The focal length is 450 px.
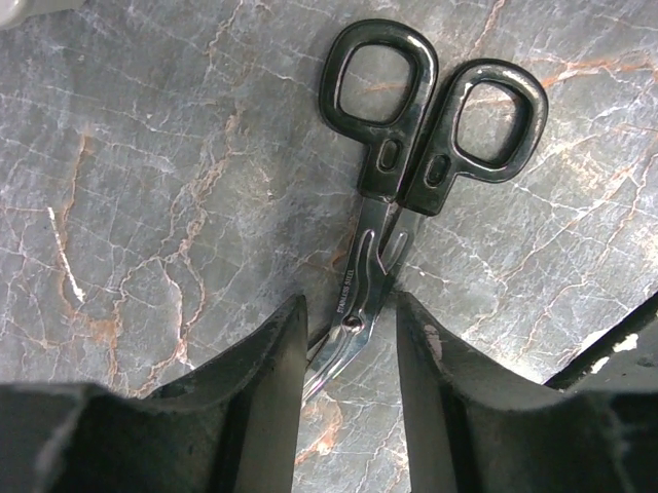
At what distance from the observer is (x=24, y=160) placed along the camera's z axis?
14.0 centimetres

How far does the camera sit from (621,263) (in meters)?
0.14

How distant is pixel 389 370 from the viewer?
0.16m

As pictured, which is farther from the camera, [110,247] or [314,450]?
[314,450]

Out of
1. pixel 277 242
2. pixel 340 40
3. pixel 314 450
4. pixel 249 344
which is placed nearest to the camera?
pixel 249 344

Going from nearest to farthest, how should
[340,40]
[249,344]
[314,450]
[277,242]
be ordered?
[249,344]
[340,40]
[277,242]
[314,450]

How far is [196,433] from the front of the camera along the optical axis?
0.05 metres

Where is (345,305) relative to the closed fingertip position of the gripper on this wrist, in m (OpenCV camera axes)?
(-0.002, 0.001, 0.001)

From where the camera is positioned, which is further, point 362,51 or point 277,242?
point 277,242

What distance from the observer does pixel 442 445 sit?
6.9 centimetres

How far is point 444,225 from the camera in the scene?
14.0 cm

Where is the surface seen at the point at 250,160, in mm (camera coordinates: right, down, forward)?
(-24, -26, 136)

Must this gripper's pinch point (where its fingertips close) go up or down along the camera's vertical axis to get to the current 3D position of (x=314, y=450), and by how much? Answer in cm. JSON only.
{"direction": "down", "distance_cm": 6.2}

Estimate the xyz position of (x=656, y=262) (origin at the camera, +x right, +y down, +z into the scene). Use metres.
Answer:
(0.109, 0.005, 0.140)

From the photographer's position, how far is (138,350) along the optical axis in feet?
0.53

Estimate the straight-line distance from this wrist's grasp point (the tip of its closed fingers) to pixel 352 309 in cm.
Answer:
0.2

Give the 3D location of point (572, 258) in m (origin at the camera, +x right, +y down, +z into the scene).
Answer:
(0.080, 0.004, 0.141)

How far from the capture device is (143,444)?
4.2 cm

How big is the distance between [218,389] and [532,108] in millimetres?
109

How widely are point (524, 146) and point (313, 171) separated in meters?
0.06

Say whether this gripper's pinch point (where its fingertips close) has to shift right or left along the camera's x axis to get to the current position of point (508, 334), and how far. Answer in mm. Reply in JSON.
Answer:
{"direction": "right", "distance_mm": 56}

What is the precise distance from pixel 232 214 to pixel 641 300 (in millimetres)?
140

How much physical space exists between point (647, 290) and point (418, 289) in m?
0.08

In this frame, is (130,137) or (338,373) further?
(338,373)

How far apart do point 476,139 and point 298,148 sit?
0.174 feet

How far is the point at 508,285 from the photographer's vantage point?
146mm

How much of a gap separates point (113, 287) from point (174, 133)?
0.190 feet
